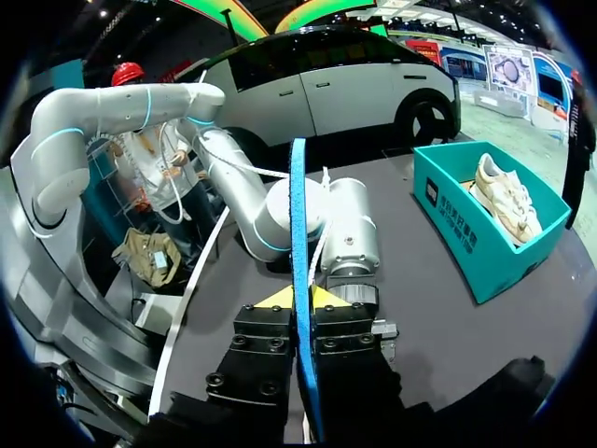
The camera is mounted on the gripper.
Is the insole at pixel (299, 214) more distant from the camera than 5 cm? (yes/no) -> yes
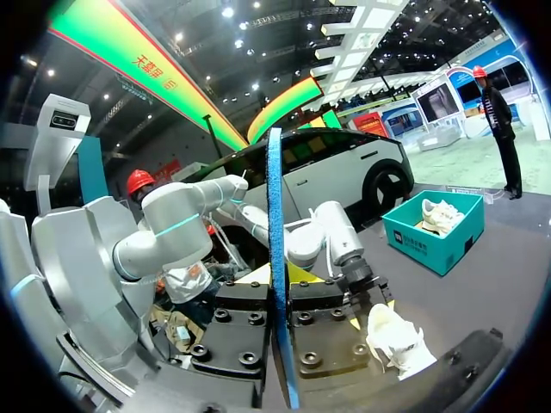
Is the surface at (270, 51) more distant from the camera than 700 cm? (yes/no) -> no
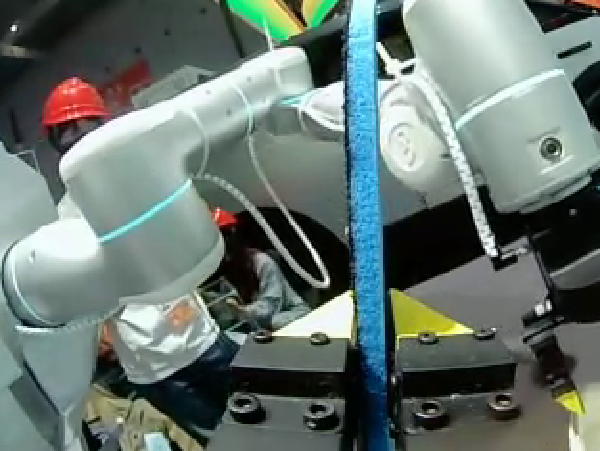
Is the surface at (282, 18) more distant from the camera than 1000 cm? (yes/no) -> no
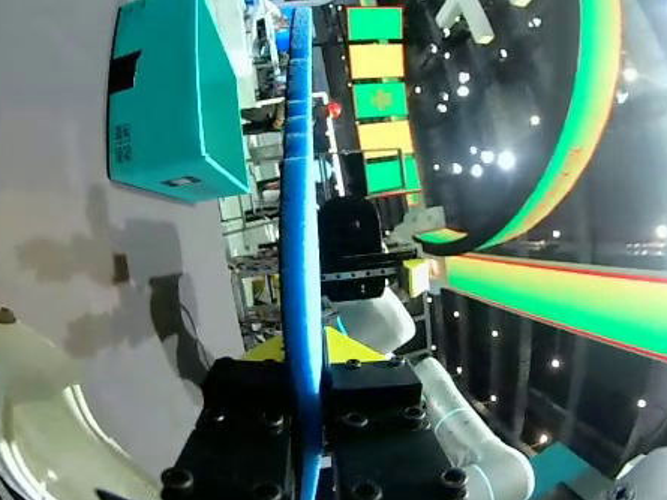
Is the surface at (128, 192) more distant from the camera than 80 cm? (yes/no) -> no
